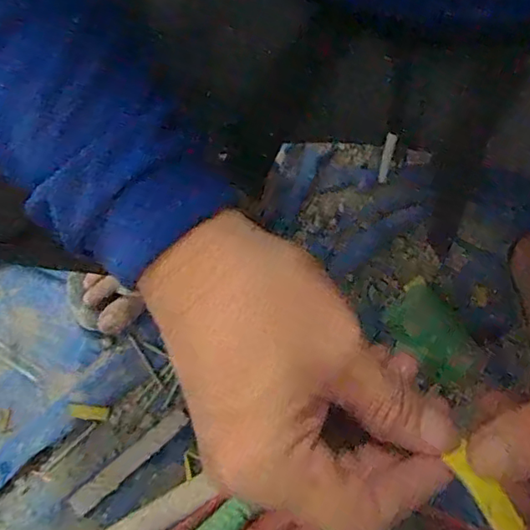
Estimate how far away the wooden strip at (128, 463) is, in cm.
60.2
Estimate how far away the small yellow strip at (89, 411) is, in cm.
61.5
